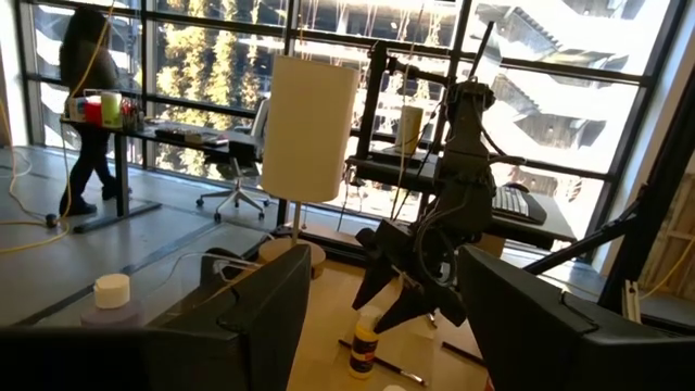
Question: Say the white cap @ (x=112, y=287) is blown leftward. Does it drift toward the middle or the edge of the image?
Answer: the edge

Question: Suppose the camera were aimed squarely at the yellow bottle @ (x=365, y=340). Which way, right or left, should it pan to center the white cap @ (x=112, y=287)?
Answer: left

